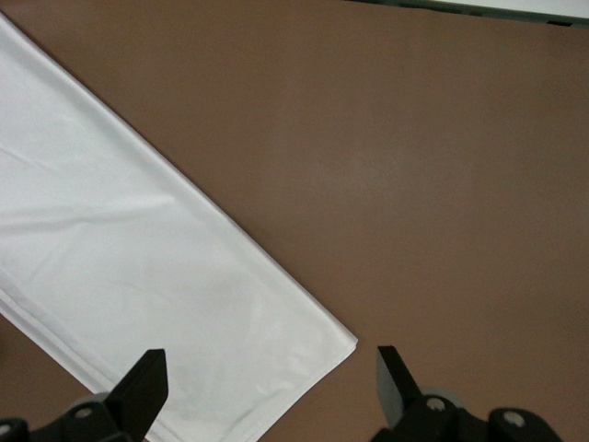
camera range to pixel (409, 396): 0.11m.
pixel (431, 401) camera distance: 0.11m.
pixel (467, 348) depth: 0.47m.
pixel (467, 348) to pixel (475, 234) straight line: 0.15m.
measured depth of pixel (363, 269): 0.47m.
